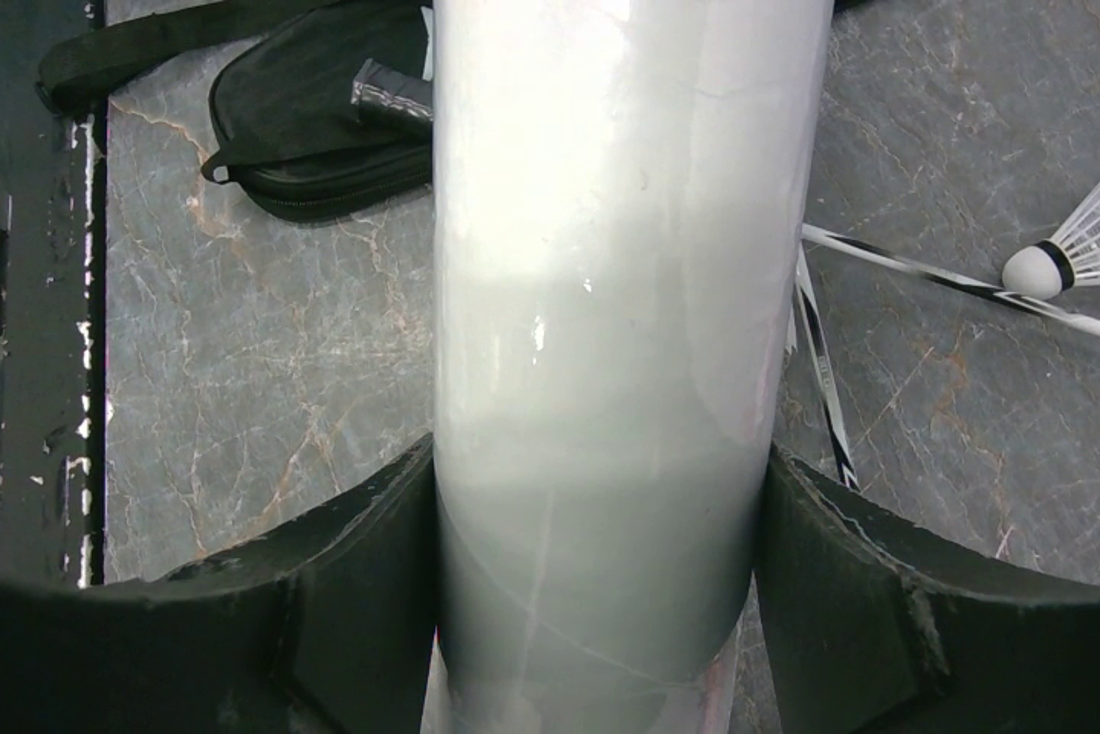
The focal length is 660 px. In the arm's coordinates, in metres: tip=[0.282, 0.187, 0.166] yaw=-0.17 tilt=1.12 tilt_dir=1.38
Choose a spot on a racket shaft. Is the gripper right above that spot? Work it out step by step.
Racket shaft: pixel (943, 279)
Going straight down, the gripper lands at: (600, 443)
Offset right in the picture ≈ 0.162 m
Offset up in the picture ≈ 0.092 m
Picture right, in the arm's axes = (cos(yaw), sin(yaw)) = (cos(-0.17), sin(-0.17)) = (0.986, -0.169)
Picture up, in the arm's axes = (-sin(yaw), cos(yaw)) = (0.169, 0.986)
Move = offset right · picture right + offset up · picture up = 0.162 · (0.986, -0.169) + 0.092 · (0.169, 0.986) = (0.175, 0.063) m
New position = tip + move = (0.282, 0.187) + (0.175, 0.063) = (0.457, 0.250) m
Length of the move = √(0.175² + 0.063²) = 0.186 m
Lined up (within 0.02 m)? 0.186 ≥ 0.02, so no
